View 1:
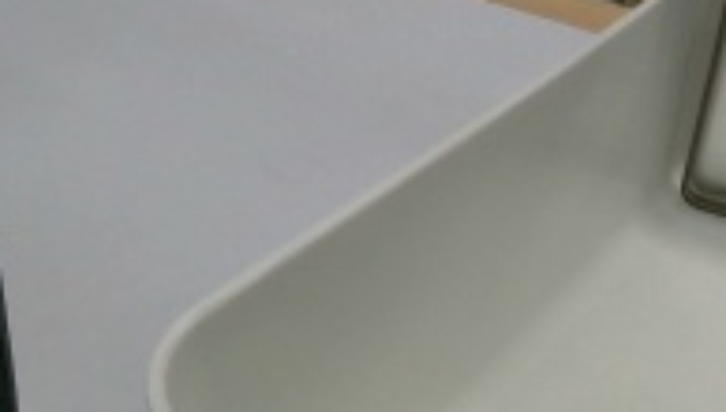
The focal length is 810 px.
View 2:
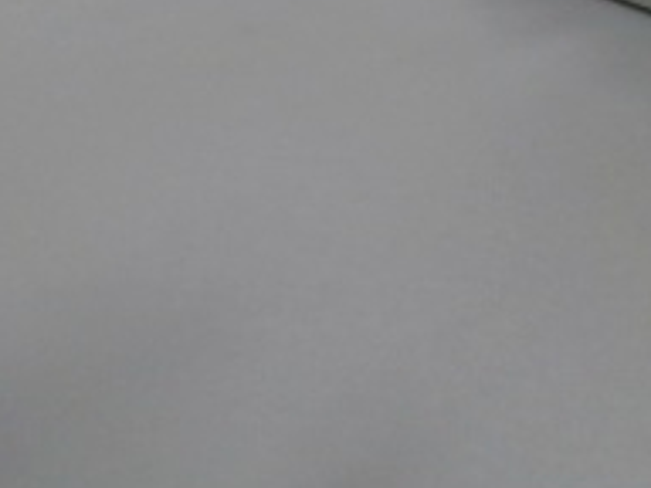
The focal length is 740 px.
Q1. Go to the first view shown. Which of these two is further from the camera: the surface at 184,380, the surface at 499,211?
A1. The surface at 499,211.

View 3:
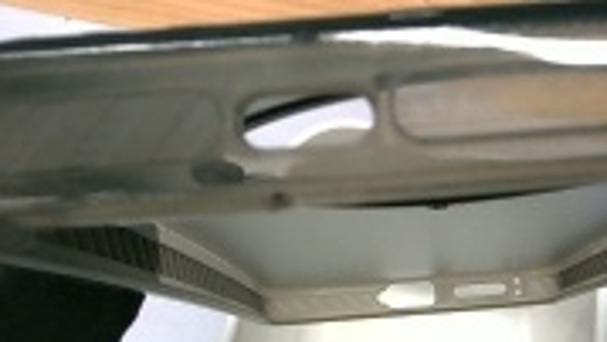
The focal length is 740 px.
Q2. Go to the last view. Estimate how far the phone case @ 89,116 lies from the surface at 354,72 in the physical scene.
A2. 1.7 centimeters.

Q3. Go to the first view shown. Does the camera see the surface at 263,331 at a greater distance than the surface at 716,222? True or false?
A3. False.

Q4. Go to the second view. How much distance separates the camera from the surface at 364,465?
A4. 16.4 centimeters.

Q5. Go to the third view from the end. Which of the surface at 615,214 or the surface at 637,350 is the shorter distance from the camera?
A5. The surface at 637,350.

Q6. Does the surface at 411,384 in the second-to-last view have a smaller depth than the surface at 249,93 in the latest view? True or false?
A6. False.

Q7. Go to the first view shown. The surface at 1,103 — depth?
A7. 40.0 centimeters.

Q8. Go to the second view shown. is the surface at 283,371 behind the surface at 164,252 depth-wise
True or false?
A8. False.

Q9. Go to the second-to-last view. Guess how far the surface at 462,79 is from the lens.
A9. 31.0 centimeters.

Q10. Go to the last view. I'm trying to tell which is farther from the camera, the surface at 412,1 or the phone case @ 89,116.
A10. The surface at 412,1.

